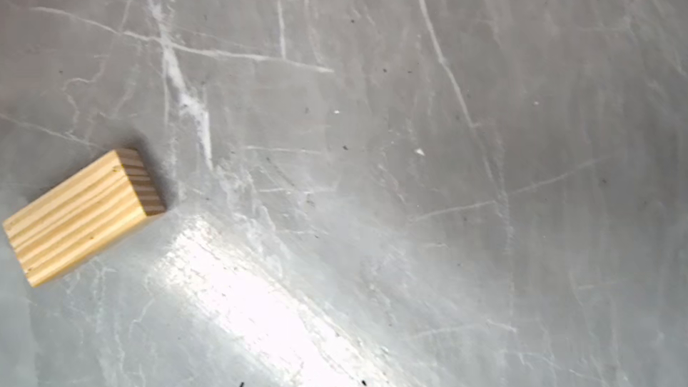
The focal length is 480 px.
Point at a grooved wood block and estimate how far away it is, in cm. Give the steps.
Location: (99, 205)
Opposite edges: (16, 254), (147, 175)
Span in the image = √((147 - 16)² + (254 - 175)²) = 153 px
Real span ≈ 6.3 cm
Distance from the camera = focal length × real span / span in the image = 480 × 6.3 / 153 = 19.8 cm
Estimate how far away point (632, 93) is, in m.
0.177
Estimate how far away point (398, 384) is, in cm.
19.4
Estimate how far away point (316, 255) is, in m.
0.196
